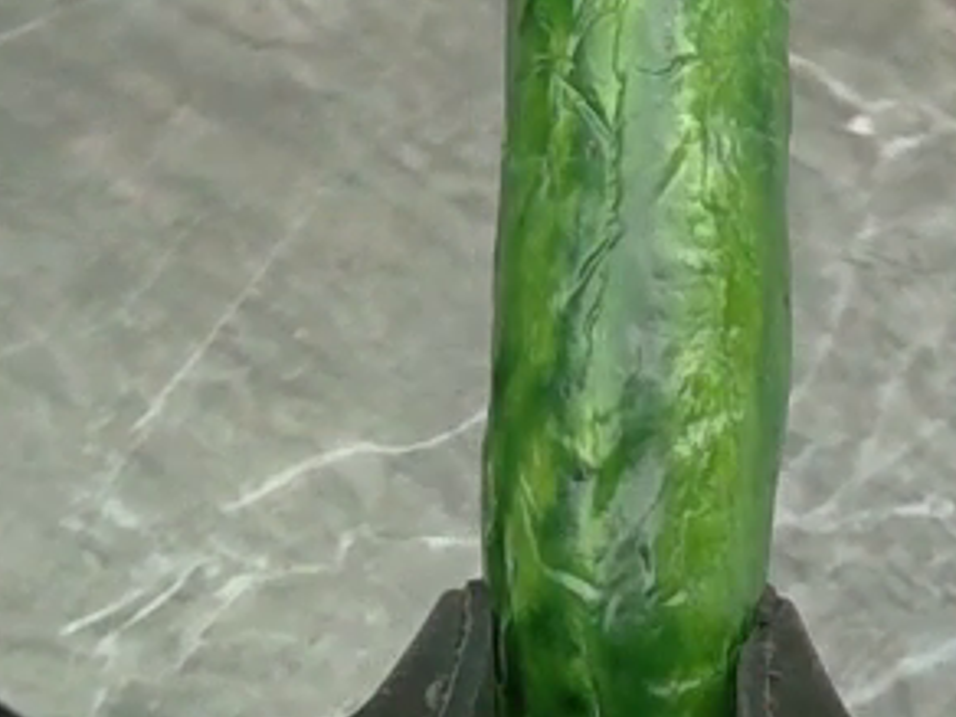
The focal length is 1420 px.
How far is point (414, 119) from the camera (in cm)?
43.1
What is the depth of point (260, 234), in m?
0.411
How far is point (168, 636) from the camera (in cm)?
40.4
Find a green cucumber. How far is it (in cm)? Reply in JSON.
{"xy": [643, 253], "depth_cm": 12.6}
